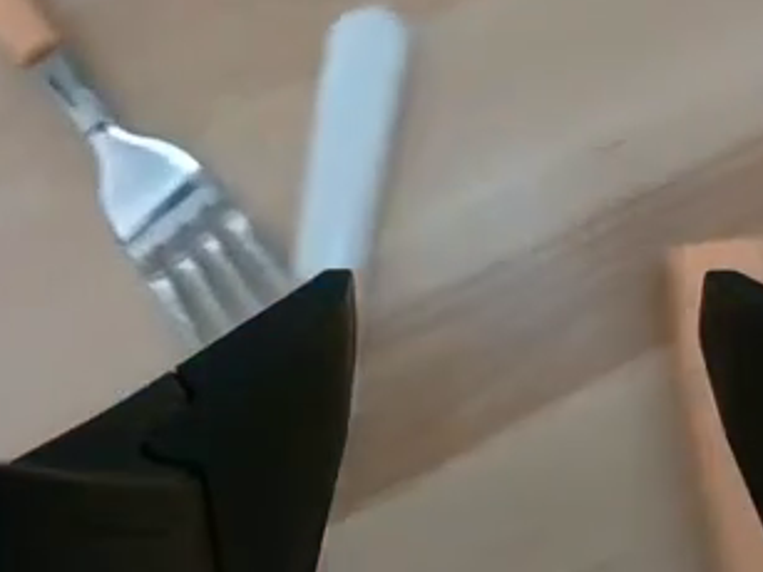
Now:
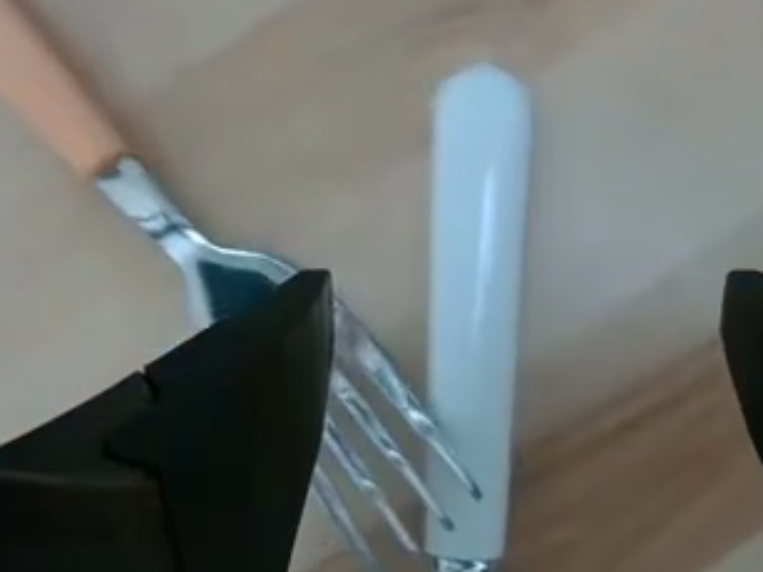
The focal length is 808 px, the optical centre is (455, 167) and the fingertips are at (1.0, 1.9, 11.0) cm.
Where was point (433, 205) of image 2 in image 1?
[317, 114]
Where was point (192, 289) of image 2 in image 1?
[104, 171]
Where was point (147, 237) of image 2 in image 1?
[69, 119]
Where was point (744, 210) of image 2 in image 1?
[576, 142]
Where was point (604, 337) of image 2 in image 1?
[449, 235]
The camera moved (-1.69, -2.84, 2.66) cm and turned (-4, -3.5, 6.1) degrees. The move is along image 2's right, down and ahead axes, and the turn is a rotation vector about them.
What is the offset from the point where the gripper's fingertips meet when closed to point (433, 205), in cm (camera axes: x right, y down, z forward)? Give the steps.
Match in image 1: (317, 114)
Lens distortion: small
Corrected for the turn = (317, 114) rotated by (4, 3.5, -6.1) degrees = (359, 70)
Shift in y = 70 - 205 = -135 px
Pixels from centre = 70 - 167 = -97 px
Depth = (focal length * move down - pixels from centre * move ahead) / shift = (808 * (-2.84) - (-97) * 2.66) / (-135) = (-2294.72 - (-258.02)) / (-135) = -2036.7 / (-135) = 15.1 cm
Right of the camera = (x - centre x) * depth / focal length = (433 - 455) * 15.1 / 808 = -0.4 cm
Down from the camera = (y - centre y) * depth / focal length = (205 - 167) * 15.1 / 808 = 0.7 cm
Offset = (right, down, depth) - fingertips = (-0.4, 0.7, 15.1) - (1.0, 1.9, 11.0) = (-1.4, -1.2, 4.1) cm
Is that point where the fingertips would close? no
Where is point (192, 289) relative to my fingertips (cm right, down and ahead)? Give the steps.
Match in image 1: (104, 171)
Lens distortion: small
Corrected for the turn = (104, 171) rotated by (4, 3.5, -6.1) degrees = (160, 149)
Shift in y = 149 - 289 = -140 px
Pixels from centre = 149 - 167 = -18 px
Depth = (focal length * move down - pixels from centre * move ahead) / shift = (808 * (-2.84) - (-18) * 2.66) / (-140) = (-2294.72 - (-47.88)) / (-140) = -2246.84 / (-140) = 16.0 cm
Right of the camera = (x - centre x) * depth / focal length = (192 - 455) * 16.0 / 808 = -5.2 cm
Down from the camera = (y - centre y) * depth / focal length = (289 - 167) * 16.0 / 808 = 2.4 cm
Offset = (right, down, depth) - fingertips = (-5.2, 2.4, 16.0) - (1.0, 1.9, 11.0) = (-6.2, 0.5, 5.0) cm
Is that point where the fingertips would close? no
